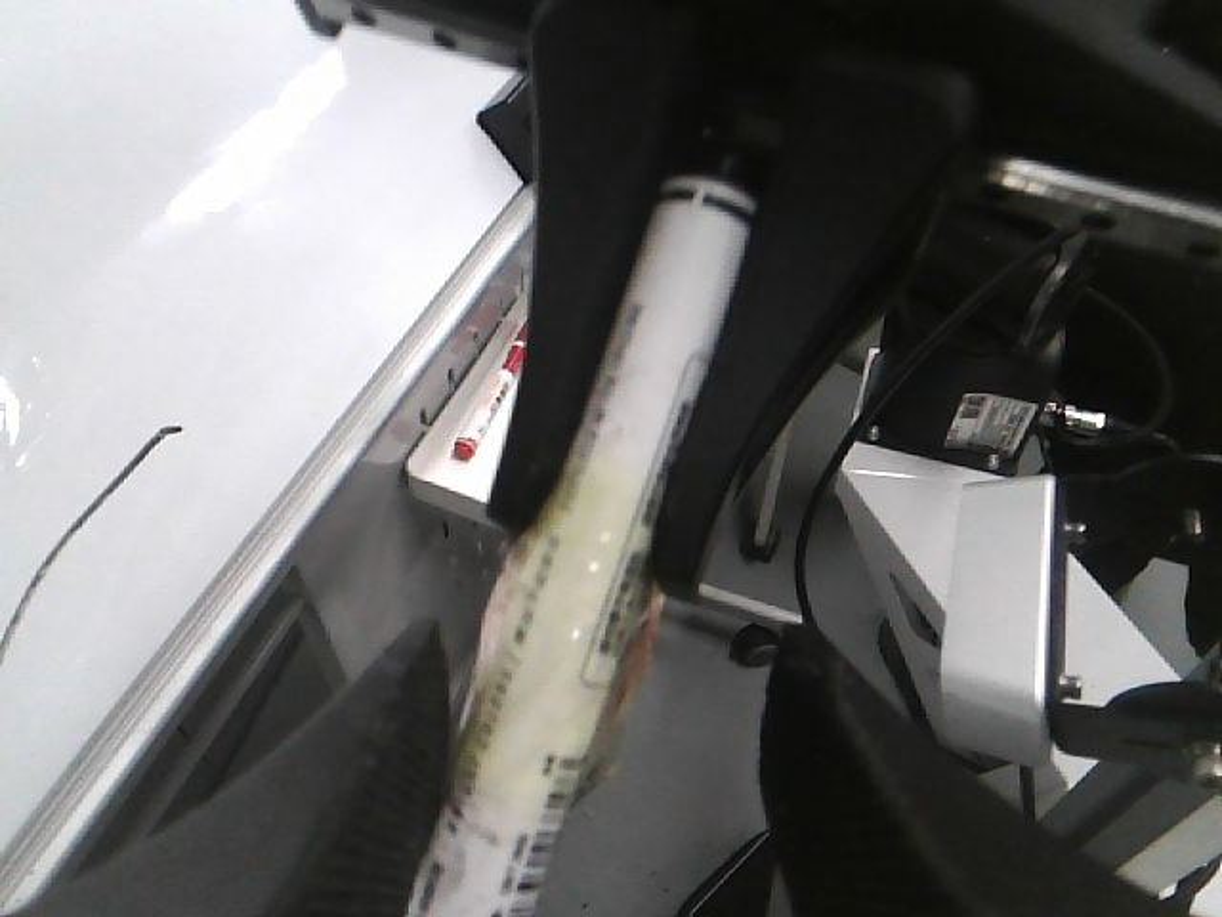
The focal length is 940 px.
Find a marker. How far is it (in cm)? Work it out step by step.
Location: (592, 572)
Opposite edges: (523, 534), (654, 586)
Span in pixels = √((654 - 523)² + (586 - 534)²) = 141 px
True span ≈ 1.7 cm
Distance = focal length × true span / span in pixels = 940 × 1.7 / 141 = 11.3 cm
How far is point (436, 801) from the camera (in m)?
0.106
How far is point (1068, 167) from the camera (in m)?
0.115
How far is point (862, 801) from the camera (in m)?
0.083
